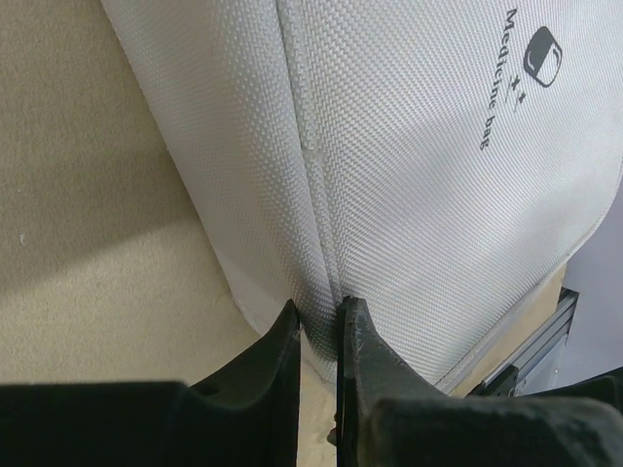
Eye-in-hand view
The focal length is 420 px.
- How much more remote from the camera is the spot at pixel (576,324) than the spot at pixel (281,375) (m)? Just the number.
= 0.541
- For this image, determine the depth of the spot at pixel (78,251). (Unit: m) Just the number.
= 0.160
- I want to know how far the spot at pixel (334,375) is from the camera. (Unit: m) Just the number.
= 0.148
